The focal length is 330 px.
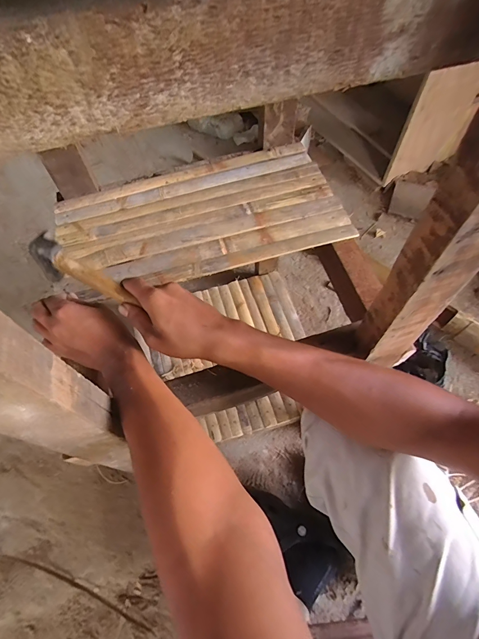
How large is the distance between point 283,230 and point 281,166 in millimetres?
151

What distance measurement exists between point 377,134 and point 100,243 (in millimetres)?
1077

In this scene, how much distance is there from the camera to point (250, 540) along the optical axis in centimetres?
21.2

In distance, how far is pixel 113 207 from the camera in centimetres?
54.8

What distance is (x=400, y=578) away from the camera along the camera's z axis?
0.354 m

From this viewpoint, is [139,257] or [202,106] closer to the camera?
[202,106]

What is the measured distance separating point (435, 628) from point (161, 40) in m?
0.534

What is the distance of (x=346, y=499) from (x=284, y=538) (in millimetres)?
290

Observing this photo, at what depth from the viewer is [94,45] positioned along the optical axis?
114 millimetres

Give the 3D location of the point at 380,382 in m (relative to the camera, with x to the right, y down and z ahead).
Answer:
(0.140, 0.063, 0.330)

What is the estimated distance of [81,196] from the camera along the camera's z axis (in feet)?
1.833

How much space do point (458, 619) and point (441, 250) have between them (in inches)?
14.55

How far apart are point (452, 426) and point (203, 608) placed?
0.840 ft

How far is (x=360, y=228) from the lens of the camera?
3.524 ft

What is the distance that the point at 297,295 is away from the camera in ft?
3.068

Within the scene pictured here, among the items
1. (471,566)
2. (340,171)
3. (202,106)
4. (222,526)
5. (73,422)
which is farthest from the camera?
(340,171)

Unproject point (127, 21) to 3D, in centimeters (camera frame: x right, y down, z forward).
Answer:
(-3.8, -10.0, 11.1)

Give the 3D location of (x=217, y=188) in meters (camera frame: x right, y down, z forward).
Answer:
(-0.037, -0.221, 0.561)

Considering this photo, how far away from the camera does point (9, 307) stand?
93.2cm

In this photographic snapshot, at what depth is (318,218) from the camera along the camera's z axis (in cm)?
51.5

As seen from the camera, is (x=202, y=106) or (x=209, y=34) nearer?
(x=209, y=34)

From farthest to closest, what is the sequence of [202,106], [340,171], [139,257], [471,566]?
[340,171] → [139,257] → [471,566] → [202,106]

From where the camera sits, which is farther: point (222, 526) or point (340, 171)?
point (340, 171)
